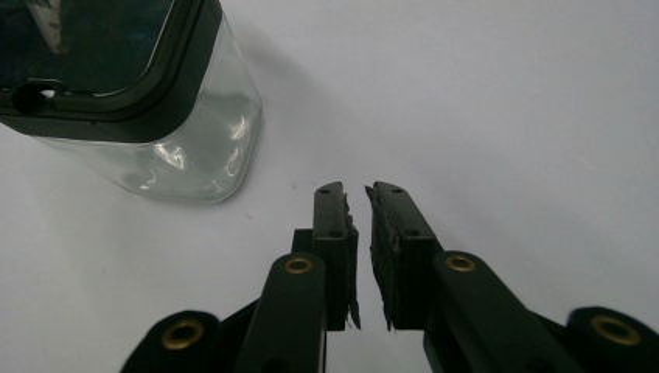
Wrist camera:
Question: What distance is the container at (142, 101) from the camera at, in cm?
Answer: 11.0 centimetres.

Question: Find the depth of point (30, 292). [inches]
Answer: 6.6 inches.

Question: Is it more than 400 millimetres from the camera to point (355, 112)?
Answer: No.

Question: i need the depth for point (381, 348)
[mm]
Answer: 148 millimetres.

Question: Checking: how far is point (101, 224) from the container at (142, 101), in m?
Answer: 0.103 metres.

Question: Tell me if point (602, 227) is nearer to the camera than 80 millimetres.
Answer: No.

